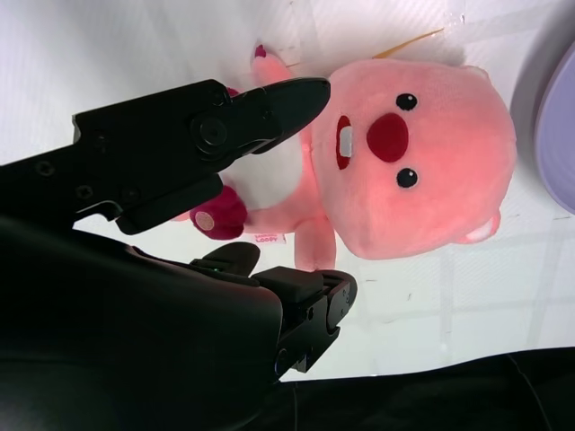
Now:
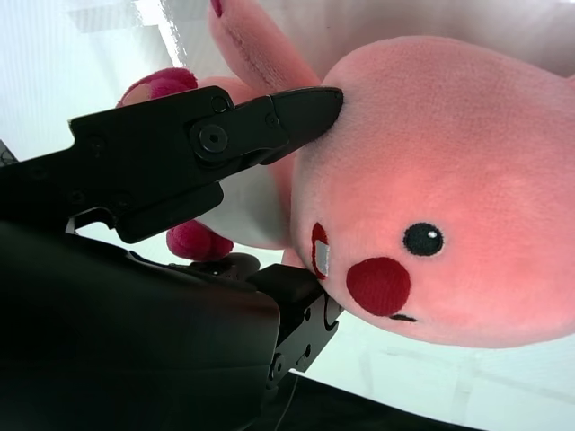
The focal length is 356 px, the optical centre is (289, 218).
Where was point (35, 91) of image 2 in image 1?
hidden
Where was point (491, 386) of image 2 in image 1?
[463, 318]
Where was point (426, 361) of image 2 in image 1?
[415, 317]
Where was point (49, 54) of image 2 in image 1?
hidden
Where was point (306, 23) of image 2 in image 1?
hidden
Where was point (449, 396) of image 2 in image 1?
[437, 341]
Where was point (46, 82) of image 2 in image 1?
hidden
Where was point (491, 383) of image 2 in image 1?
[463, 315]
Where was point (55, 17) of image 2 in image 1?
hidden
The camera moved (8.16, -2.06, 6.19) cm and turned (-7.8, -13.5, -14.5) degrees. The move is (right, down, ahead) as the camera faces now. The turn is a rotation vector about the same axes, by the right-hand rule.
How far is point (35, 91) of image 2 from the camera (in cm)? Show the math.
In image 1: hidden, so can't triangulate
Estimated depth ≈ 27.2 cm
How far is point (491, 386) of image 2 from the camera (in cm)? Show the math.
In image 1: (463, 318)
Lens distortion: small
Without the rotation = (463, 318) rotated by (7.8, 13.5, 14.5) degrees = (542, 334)
Disparity in y = 334 - 386 = -52 px
Pixels from centre = 334 - 218 = 116 px
Depth = (focal length × move down - pixels from centre × move ahead) / disparity = (356 × (-2.06) - 116 × 6.19) / (-52) = (-733.36 - 718.04) / (-52) = -1451.4 / (-52) = 27.9 cm
